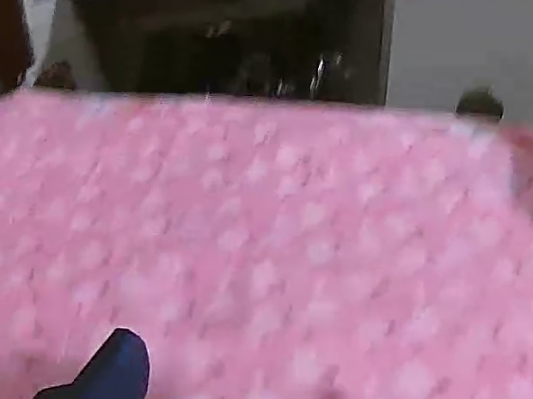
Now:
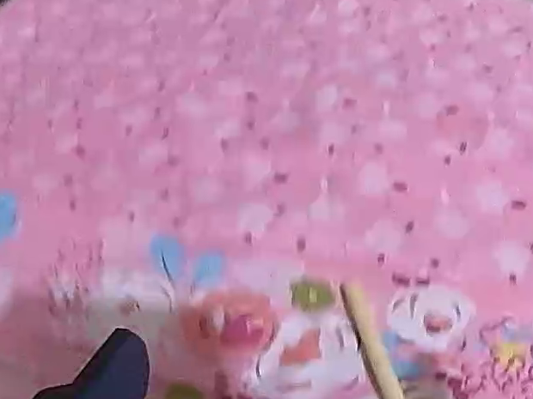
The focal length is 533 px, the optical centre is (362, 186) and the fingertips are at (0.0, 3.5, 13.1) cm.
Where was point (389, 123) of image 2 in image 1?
[321, 304]
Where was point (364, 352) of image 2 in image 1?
out of view
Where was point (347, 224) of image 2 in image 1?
out of view
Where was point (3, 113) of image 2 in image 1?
out of view
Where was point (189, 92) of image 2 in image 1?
[133, 266]
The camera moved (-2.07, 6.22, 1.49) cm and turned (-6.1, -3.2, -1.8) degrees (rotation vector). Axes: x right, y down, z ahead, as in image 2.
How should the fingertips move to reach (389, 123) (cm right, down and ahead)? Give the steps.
Same point in image 1: (321, 304)
Lens distortion: small
With the camera's turn undone = (321, 304) rotated by (6.1, 3.2, 1.8) degrees = (349, 245)
Shift in y = 245 - 123 = 122 px
Pixels from centre = 245 - 186 = 59 px
Depth = (focal length * move down - pixels from centre * move ahead) / shift = (533 * 6.22 - 59 * 1.49) / 122 = (3315.26 - 87.91) / 122 = 3227.35 / 122 = 26.5 cm
Right of the camera = (x - centre x) * depth / focal length = (389 - 362) * 26.5 / 533 = 1.3 cm
Down from the camera = (y - centre y) * depth / focal length = (123 - 186) * 26.5 / 533 = -3.1 cm
From the fingertips = (right, down, depth) - fingertips = (1.3, -3.1, 26.5) - (0.0, 3.5, 13.1) = (1.3, -6.6, 13.4) cm
Would the fingertips close on that exact spot? no
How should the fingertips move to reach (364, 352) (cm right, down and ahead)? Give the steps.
Same point in image 1: out of view, so can't triangulate
Depth ≈ 17.3 cm
Right of the camera ≈ 0.1 cm
Down from the camera ≈ 5.6 cm
From the fingertips = (right, down, depth) - fingertips = (0.1, 5.6, 17.3) - (0.0, 3.5, 13.1) = (0.1, 2.1, 4.2) cm
Would the fingertips close on that exact spot? no
